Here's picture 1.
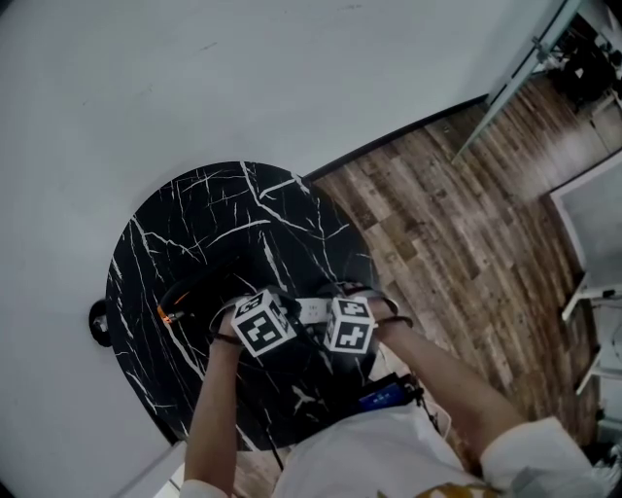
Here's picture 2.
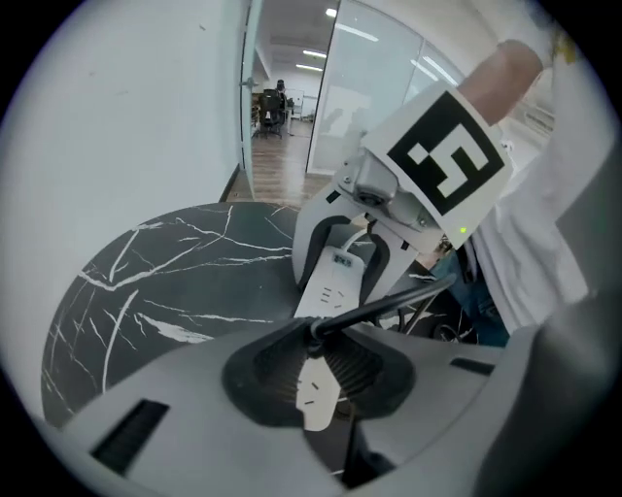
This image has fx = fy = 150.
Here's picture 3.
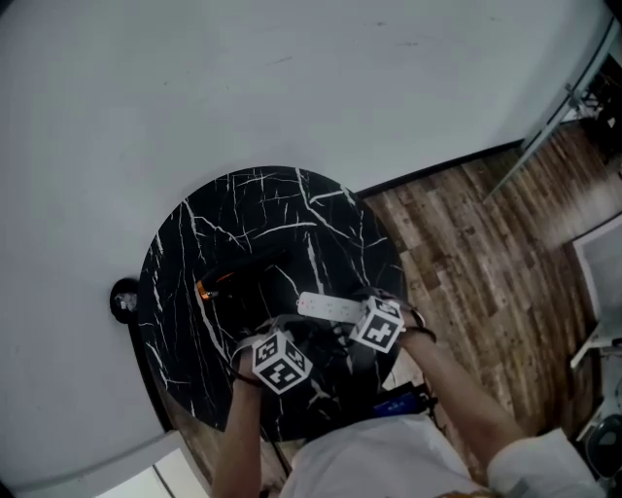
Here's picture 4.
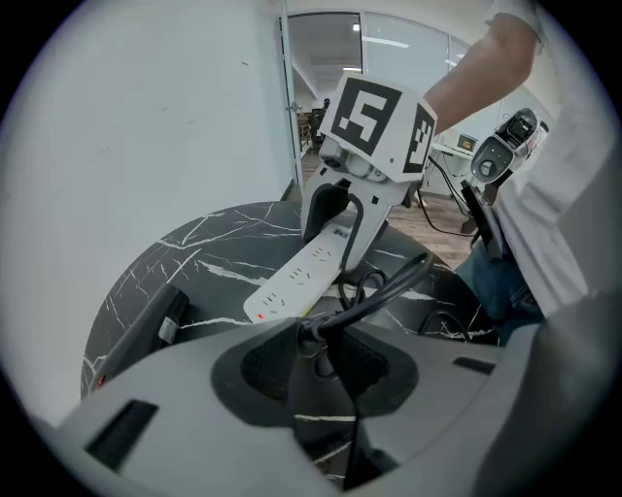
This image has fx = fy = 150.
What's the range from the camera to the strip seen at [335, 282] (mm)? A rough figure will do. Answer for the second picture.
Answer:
Around 145mm.
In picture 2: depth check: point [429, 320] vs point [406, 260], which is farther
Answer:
Point [429, 320].
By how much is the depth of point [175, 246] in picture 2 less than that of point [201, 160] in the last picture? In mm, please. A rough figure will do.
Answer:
332mm.
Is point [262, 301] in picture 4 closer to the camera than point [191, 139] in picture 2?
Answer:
Yes.
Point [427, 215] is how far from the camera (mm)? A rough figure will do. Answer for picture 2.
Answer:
Around 88mm.
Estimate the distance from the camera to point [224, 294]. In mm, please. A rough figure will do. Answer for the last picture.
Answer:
Around 180mm.
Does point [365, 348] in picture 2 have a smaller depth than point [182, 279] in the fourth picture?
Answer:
Yes.
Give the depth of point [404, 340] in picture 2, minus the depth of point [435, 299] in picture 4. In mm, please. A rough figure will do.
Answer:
-95mm.
